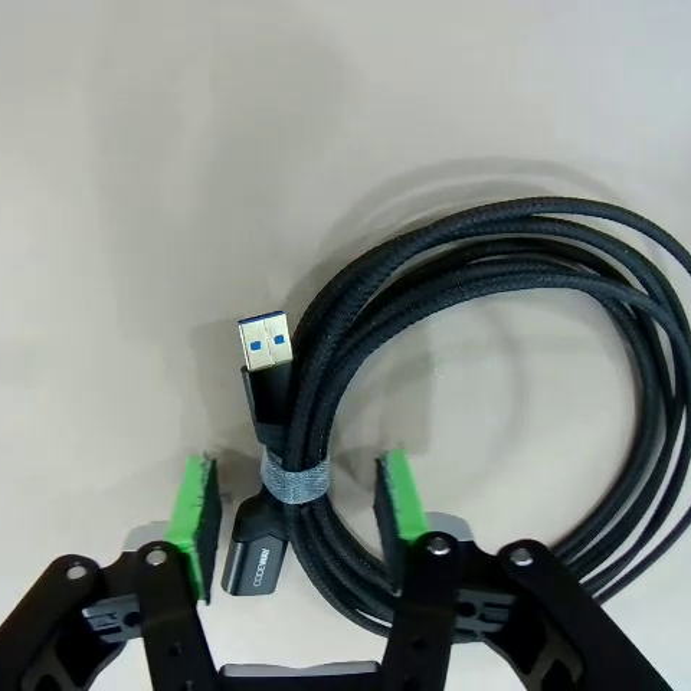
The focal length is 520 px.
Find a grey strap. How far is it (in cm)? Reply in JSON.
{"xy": [295, 484], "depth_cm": 13.4}
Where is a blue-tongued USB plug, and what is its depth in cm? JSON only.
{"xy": [258, 344], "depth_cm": 12.5}
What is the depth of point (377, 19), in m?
0.114
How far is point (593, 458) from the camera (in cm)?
15.9
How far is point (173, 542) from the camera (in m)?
0.111
